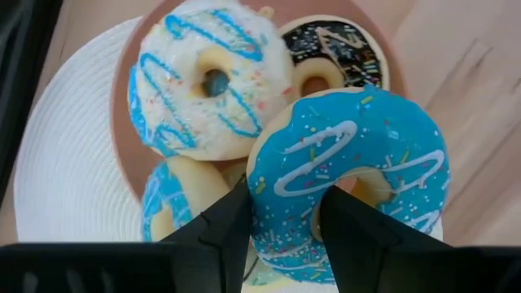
### Move the jaws to point at the blue donut at x=350, y=130: how far each way in inches?
right: 0.6 inches, up: 1.3 inches

### Range to the blue donut at x=350, y=130 in inches?
3.1 inches

